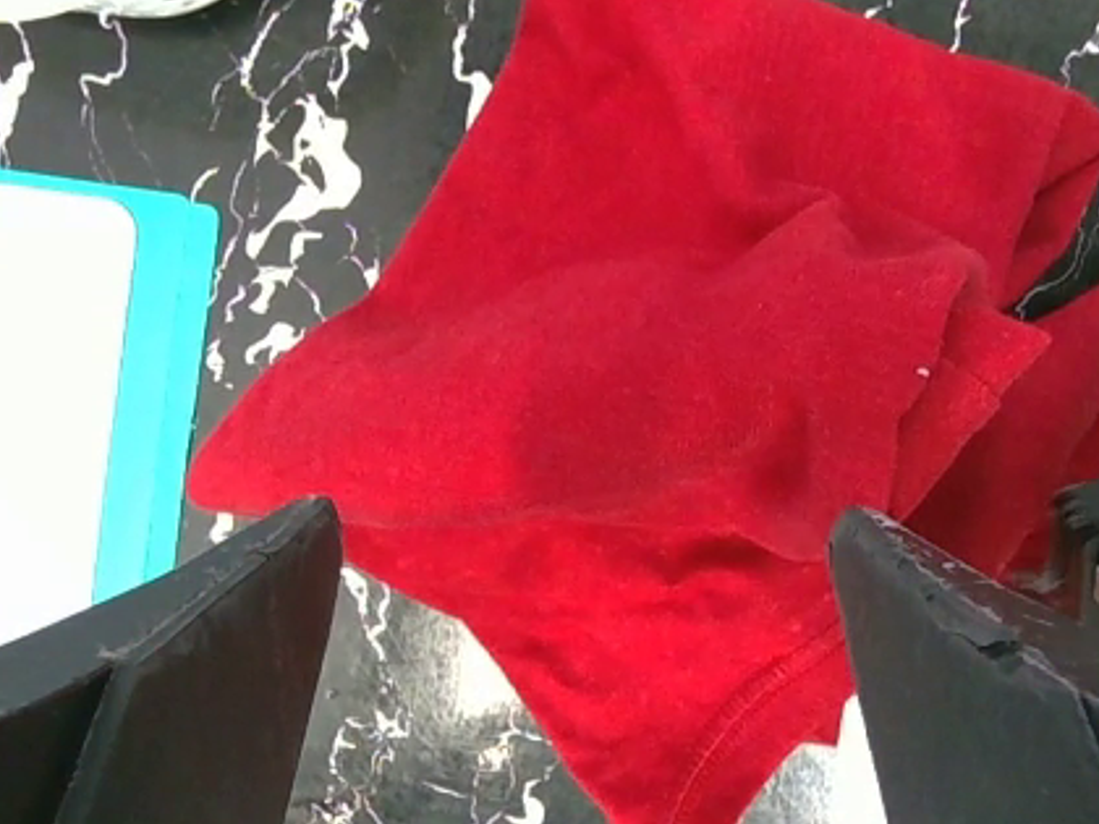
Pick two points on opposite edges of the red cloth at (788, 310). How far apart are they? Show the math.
True size ≈ 24.2 cm
Opposite edges: (500, 662), (992, 63)
Apparent size = √((992 - 500)² + (662 - 63)²) = 775 px
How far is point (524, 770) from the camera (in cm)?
35.2
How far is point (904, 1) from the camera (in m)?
0.320
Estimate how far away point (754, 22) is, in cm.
29.5
